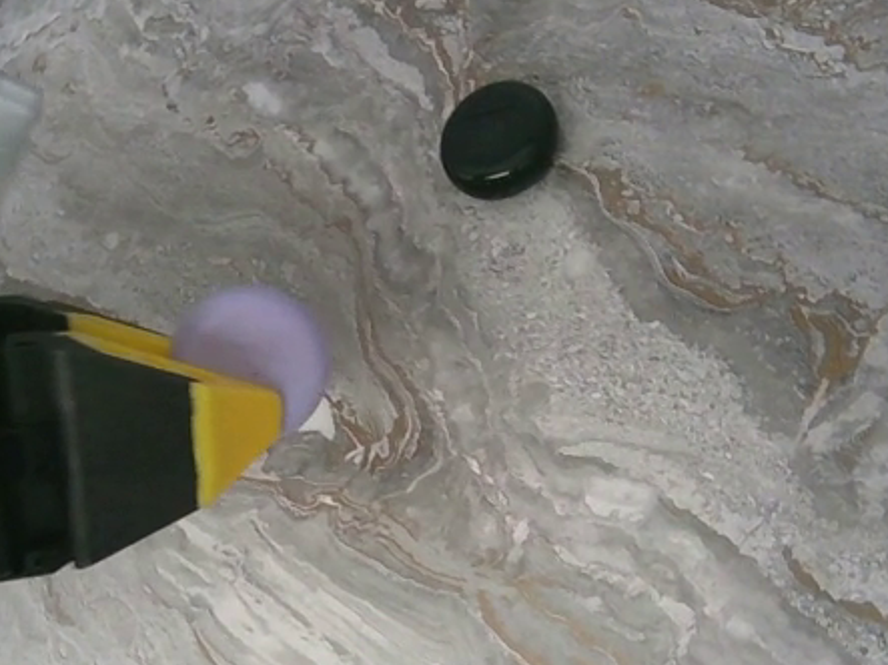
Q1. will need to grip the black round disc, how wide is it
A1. 4.8 centimetres

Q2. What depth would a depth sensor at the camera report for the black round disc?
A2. 31.0 centimetres

